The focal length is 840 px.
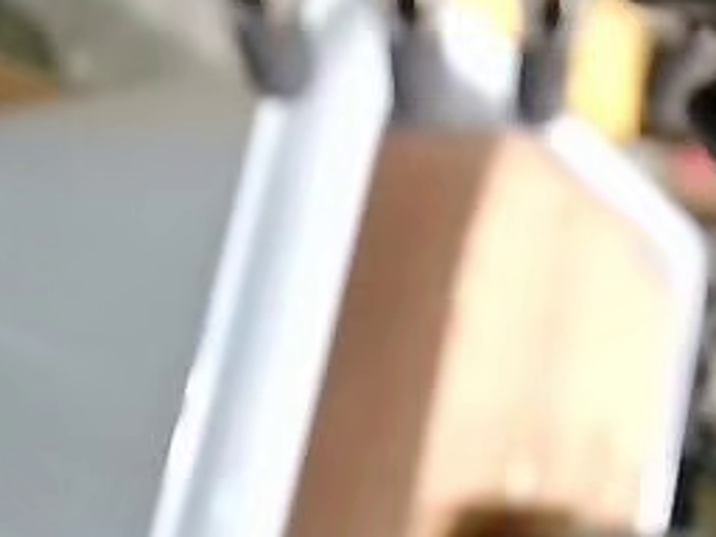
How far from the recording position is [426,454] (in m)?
0.234

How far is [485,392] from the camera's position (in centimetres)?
26.1

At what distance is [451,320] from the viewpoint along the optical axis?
0.781 ft

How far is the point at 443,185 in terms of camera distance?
0.803 ft

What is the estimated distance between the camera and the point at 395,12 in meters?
0.171

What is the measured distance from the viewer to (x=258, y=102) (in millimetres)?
208

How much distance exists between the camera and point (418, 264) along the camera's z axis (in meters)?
0.243

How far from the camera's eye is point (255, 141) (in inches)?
8.07

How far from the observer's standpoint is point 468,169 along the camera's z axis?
24.4cm
